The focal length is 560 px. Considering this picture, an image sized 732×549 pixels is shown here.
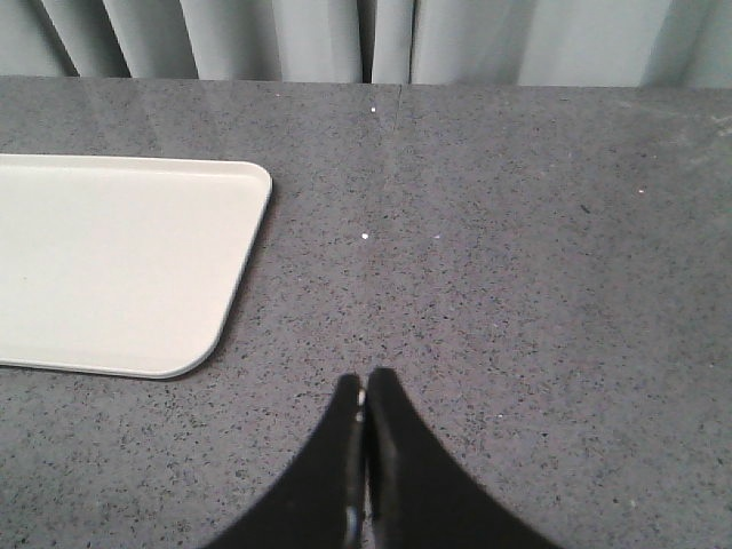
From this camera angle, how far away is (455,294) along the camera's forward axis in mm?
407

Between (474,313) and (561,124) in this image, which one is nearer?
(474,313)

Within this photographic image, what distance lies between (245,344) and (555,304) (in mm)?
217

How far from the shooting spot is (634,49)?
558 mm

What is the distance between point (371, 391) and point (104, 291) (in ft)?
1.24

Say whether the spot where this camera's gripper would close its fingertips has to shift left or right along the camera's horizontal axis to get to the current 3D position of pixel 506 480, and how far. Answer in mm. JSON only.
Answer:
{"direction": "right", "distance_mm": 77}

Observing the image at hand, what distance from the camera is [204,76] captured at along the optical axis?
646mm

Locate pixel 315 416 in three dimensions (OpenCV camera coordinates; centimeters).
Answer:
(-2.9, 9.6, 34.8)

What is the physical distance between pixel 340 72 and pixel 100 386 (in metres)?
0.40

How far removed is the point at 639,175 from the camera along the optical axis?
483 millimetres

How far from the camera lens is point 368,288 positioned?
1.361ft

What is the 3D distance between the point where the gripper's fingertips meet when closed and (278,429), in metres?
0.24

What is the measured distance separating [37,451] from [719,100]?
642 millimetres

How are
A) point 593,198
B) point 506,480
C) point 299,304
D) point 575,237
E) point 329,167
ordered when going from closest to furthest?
1. point 506,480
2. point 299,304
3. point 575,237
4. point 593,198
5. point 329,167

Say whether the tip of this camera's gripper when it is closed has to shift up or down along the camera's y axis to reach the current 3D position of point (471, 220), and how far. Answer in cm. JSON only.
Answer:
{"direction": "up", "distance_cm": 6.5}

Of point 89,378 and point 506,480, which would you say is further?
point 89,378

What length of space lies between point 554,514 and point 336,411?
0.846 ft

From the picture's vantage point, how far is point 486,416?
34.2 cm

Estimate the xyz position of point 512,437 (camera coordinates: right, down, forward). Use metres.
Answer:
(0.088, 0.103, 0.332)

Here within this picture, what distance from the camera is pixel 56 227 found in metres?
0.48

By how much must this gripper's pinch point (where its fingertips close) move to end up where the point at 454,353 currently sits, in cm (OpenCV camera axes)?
(5.8, 2.9, 25.7)

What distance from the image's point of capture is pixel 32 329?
406 mm

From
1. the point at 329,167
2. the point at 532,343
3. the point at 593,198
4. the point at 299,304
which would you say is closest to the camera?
the point at 532,343

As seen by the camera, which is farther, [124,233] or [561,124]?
[561,124]

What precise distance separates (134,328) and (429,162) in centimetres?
28.4

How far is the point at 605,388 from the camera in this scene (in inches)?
13.78

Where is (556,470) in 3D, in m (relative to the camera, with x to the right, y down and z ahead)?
(0.109, 0.117, 0.318)
